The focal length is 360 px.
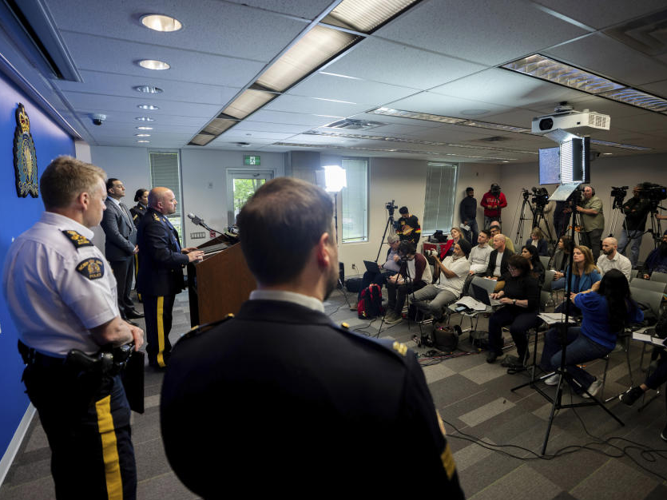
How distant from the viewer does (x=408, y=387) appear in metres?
0.58

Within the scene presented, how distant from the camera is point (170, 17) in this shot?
1732 millimetres

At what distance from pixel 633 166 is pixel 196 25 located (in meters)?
10.1

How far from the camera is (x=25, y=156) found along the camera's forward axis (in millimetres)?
2880

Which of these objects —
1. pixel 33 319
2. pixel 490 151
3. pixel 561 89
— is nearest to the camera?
pixel 33 319

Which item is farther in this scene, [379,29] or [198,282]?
[198,282]

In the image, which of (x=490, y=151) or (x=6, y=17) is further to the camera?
(x=490, y=151)

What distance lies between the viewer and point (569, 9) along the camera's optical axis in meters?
1.64

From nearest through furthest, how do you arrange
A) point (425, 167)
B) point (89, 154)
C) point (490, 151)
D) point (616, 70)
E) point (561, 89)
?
point (616, 70) < point (561, 89) < point (89, 154) < point (490, 151) < point (425, 167)

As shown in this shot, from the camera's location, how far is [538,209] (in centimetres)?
718

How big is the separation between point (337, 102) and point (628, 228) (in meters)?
5.66

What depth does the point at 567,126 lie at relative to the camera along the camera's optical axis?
3.21 metres

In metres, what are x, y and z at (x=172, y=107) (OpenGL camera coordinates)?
(-1.52, 1.35, -3.47)

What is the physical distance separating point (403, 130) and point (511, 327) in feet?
9.58

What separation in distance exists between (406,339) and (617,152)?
6.85 meters

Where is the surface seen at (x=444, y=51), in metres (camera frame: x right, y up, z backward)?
(0.68, 1.21, -2.17)

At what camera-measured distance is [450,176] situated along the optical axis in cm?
1039

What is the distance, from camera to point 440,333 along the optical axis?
4004 mm

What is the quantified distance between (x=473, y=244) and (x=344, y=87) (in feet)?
25.4

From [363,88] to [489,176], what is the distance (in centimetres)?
935

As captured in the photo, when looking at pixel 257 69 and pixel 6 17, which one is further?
pixel 257 69

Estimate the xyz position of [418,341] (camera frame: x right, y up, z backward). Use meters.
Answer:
(1.01, -1.08, -4.21)

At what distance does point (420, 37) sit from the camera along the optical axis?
1985 mm
